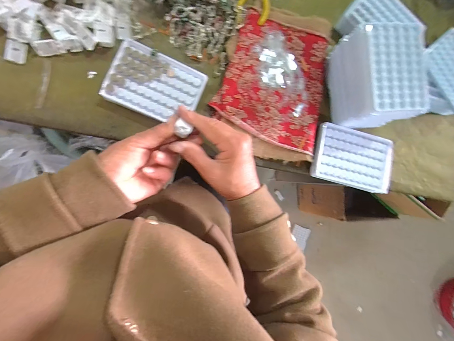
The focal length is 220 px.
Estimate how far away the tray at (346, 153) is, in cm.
36.4
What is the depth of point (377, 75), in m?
0.29
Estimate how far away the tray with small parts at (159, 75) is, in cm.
32.7
